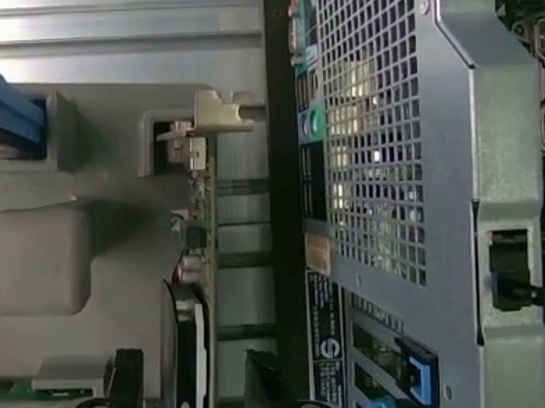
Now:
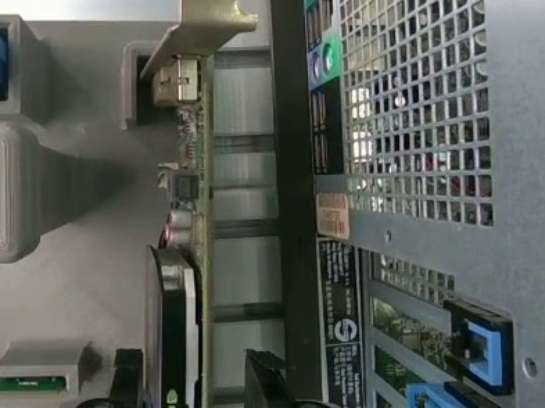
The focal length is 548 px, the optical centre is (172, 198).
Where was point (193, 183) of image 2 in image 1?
[202, 234]
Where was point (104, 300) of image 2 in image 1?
[124, 322]
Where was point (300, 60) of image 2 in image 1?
[291, 118]
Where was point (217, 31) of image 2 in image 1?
[222, 130]
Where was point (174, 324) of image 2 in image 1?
[186, 347]
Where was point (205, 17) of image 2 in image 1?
[214, 123]
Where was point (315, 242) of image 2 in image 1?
[304, 273]
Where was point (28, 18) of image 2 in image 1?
[58, 81]
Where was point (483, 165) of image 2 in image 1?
[419, 241]
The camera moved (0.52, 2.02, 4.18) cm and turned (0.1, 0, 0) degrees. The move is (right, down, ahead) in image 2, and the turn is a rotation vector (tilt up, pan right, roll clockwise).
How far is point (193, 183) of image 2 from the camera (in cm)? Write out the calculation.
Same point in image 1: (202, 234)
Lens distortion: small
With the camera's turn undone = (202, 234) rotated by (-0.1, 0, 0) degrees = (202, 235)
Shift in y = 235 - 183 = 52 px
Pixels from centre = 235 - 198 = 37 px
Depth = (focal length * move down - pixels from centre * move ahead) / shift = (548 * 2.02 - 37 * 4.18) / 52 = (1106.96 - 154.66) / 52 = 952.3 / 52 = 18.3 cm
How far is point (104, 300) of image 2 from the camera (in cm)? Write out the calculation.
Same point in image 1: (124, 322)
Lens distortion: small
With the camera's turn undone = (124, 322) rotated by (-0.1, 0, 0) degrees = (124, 323)
Shift in y = 323 - 300 = 23 px
Pixels from centre = 323 - 198 = 125 px
Depth = (focal length * move down - pixels from centre * move ahead) / shift = (548 * 2.02 - 125 * 4.18) / 23 = (1106.96 - 522.5) / 23 = 584.46 / 23 = 25.4 cm
